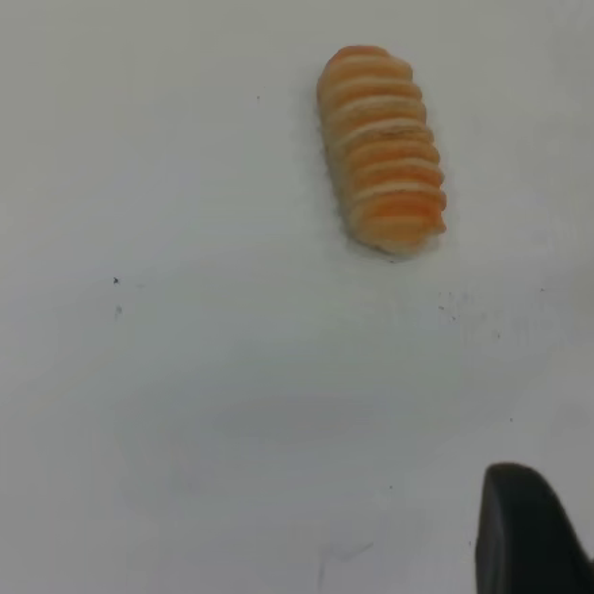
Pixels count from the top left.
<question>what depth is the bread at <384, 158> at
Use millimeters. Use a full sentence.</question>
<answer>The bread at <384, 158> sits 464 mm from the camera.</answer>
<question>Could a parallel gripper set to 200 mm close around the bread at <384, 158>? True or false?</question>
<answer>True.</answer>
